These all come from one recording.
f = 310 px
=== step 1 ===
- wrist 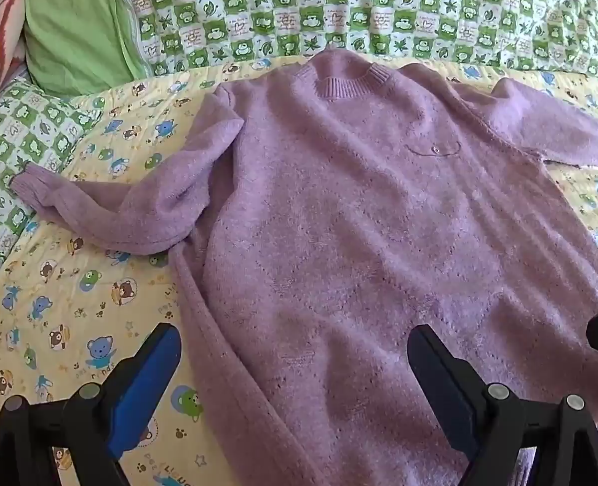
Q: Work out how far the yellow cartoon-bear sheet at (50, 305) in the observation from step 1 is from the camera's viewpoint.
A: 25.6 cm.
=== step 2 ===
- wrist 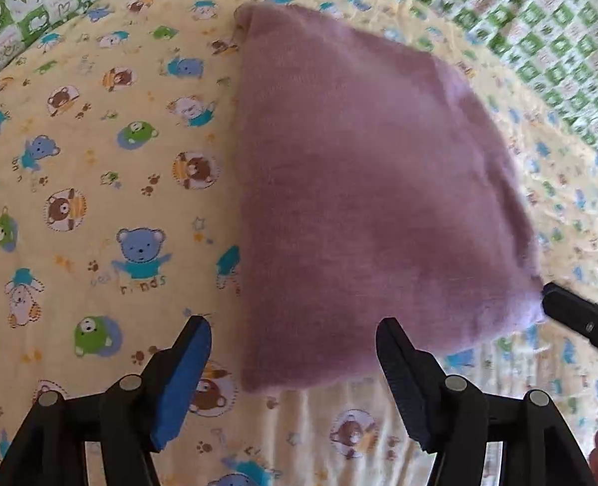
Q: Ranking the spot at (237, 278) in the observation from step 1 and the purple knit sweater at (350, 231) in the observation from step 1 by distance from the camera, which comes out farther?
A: The purple knit sweater at (350, 231) in the observation from step 1.
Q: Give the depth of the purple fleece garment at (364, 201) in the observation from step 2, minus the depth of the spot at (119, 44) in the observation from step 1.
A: -25.4 cm.
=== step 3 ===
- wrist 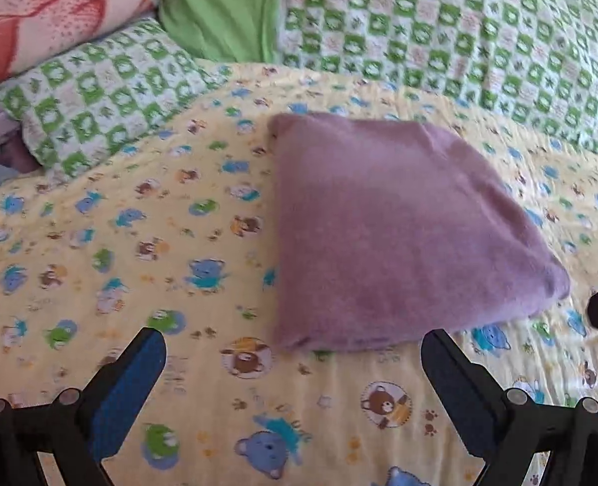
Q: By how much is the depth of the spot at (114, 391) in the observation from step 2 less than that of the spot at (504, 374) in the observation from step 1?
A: 11.9 cm.
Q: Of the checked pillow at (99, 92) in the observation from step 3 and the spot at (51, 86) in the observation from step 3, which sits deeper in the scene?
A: The checked pillow at (99, 92) in the observation from step 3.
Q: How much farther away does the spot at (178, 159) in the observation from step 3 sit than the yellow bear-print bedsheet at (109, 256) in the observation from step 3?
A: 12.9 cm.
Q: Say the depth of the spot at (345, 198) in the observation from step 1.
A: 30.6 cm.
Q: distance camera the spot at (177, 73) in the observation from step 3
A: 44.0 cm.
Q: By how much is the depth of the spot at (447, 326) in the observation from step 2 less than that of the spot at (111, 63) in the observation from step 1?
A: 26.4 cm.
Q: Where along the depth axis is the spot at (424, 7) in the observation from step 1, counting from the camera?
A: 37.7 cm.
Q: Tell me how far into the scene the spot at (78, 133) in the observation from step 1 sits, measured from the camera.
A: 40.8 cm.
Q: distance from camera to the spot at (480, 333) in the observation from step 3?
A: 20.3 cm.
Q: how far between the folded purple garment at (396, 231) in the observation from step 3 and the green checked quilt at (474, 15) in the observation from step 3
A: 50.3 cm.
